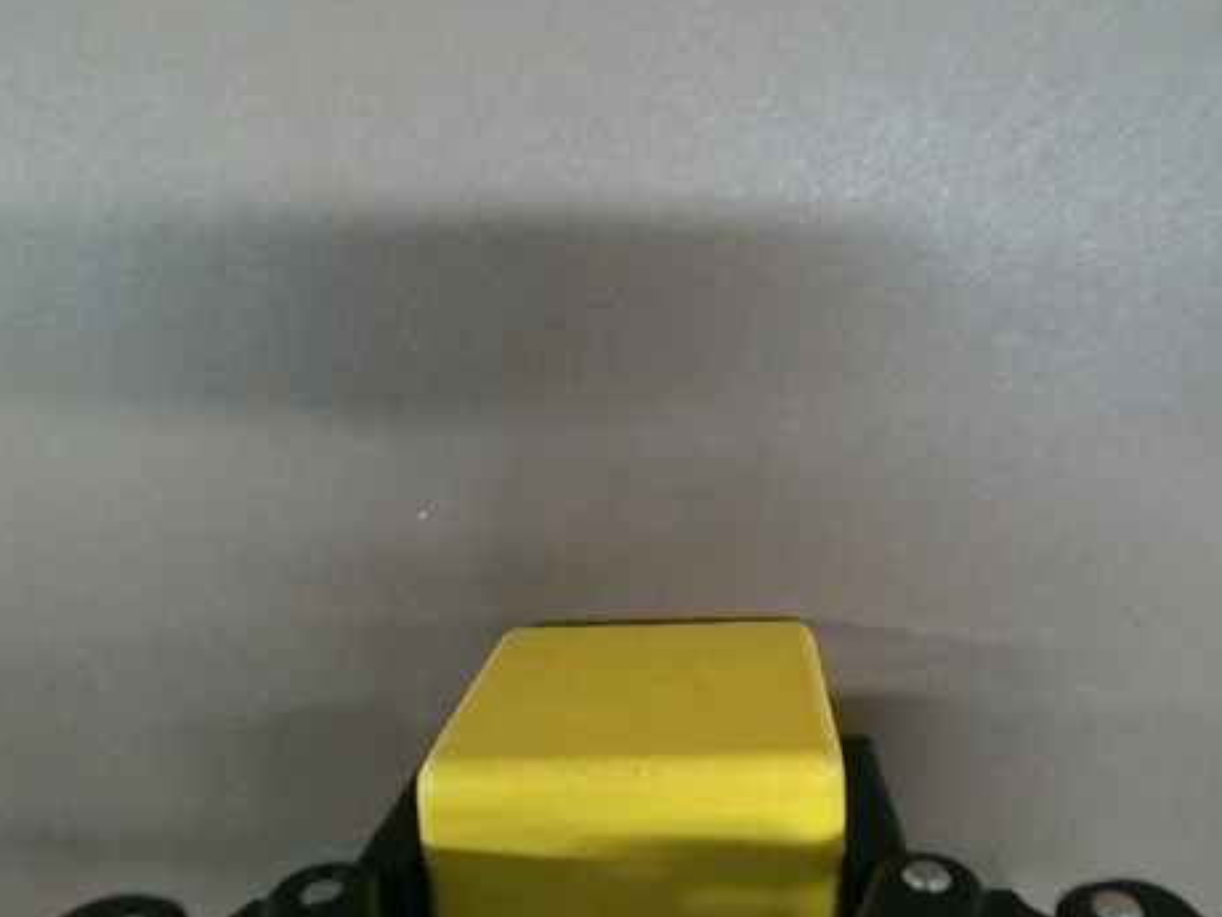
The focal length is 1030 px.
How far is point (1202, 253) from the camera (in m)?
0.157
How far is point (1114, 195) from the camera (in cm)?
15.6
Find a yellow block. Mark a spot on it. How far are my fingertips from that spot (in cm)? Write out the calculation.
Where the fingertips would meet: pixel (653, 793), depth ≈ 16.4 cm
Yellow block: pixel (636, 785), depth ≈ 11.9 cm
Forward = object depth - fingertip depth = 11.9 - 16.4 = -4.5 cm
Right of the fingertips ≈ 0.1 cm
Down from the fingertips ≈ -1.7 cm
Total distance = √(forward² + right² + down²) = √((-4.5)² + 0.1² + (-1.7)²) = 4.8 cm
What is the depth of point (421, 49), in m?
0.156
